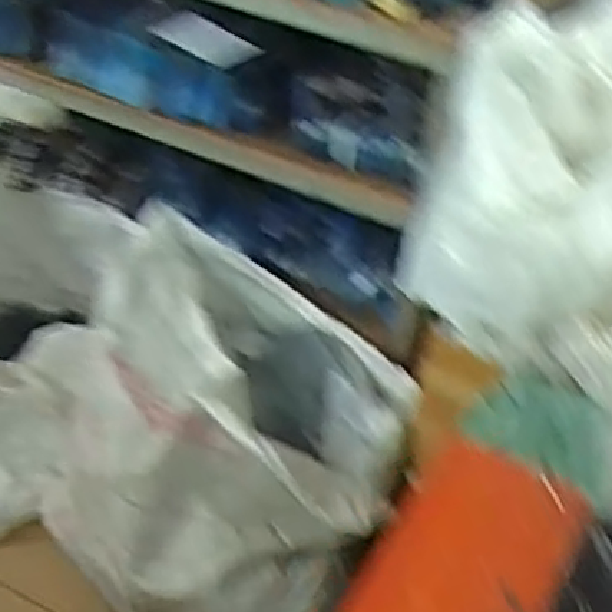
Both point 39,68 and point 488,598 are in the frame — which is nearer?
point 488,598

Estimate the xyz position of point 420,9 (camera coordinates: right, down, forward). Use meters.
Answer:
(0.169, -0.437, 1.380)

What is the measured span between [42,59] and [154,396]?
0.559 meters

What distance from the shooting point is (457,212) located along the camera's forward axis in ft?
4.368

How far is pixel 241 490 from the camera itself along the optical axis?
61.04 inches

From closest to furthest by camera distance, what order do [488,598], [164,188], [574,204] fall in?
[488,598], [574,204], [164,188]

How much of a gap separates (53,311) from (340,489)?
677 millimetres

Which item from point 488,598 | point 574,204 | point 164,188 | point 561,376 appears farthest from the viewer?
point 164,188

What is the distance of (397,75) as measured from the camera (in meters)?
1.547

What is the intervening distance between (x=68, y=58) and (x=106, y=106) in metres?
0.094

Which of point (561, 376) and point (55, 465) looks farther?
point (55, 465)

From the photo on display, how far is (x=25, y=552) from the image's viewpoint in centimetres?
167.4

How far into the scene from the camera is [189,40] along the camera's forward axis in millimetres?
1521

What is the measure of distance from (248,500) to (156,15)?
791mm

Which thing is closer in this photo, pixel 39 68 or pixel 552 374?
pixel 552 374

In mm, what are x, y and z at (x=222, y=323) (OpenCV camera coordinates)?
(-141, 29, 1643)

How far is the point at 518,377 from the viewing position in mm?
1408

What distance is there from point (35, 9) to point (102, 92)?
159 millimetres

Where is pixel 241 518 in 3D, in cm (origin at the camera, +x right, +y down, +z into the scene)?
(-10.7, 35.6, 160.5)

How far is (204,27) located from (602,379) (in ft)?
2.663

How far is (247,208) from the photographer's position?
1691 millimetres

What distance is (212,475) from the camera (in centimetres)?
148.5

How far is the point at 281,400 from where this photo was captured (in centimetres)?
169.6
